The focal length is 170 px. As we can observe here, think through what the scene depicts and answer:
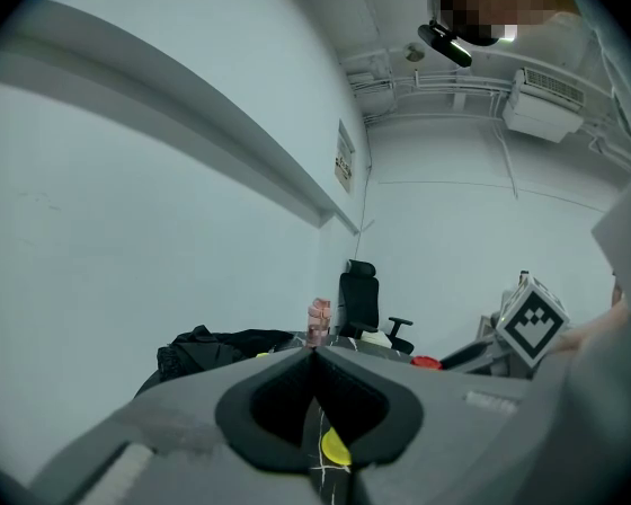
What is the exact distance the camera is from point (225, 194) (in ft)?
1.976

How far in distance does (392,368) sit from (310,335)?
532mm

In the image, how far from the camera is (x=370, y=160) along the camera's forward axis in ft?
6.566

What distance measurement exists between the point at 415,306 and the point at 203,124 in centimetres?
205.5

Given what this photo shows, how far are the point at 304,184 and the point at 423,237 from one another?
4.523ft

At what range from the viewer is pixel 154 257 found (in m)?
0.388

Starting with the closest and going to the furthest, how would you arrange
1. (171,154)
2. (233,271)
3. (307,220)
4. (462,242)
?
(171,154), (233,271), (307,220), (462,242)

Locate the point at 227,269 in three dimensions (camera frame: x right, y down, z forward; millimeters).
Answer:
(-358, 69, 634)

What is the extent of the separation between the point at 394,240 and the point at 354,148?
1048 millimetres

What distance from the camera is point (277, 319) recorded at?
0.946 meters

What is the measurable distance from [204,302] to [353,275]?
4.348 ft

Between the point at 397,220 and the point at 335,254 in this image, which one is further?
the point at 397,220

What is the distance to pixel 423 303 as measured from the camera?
1.520m

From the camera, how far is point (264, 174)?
775 mm

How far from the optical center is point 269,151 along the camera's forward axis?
0.668 meters

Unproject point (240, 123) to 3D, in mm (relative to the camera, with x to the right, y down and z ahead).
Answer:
(-262, -467, 496)

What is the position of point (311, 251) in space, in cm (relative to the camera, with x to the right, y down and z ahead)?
(-2.9, -0.4, 125.7)

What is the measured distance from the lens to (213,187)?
21.70 inches

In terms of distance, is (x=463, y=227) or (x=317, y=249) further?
(x=463, y=227)

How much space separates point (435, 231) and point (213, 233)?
6.274 ft

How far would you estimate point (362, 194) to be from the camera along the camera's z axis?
1.843m

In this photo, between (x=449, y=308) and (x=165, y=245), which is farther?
(x=449, y=308)

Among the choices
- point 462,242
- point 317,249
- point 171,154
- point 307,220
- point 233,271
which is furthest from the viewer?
point 462,242
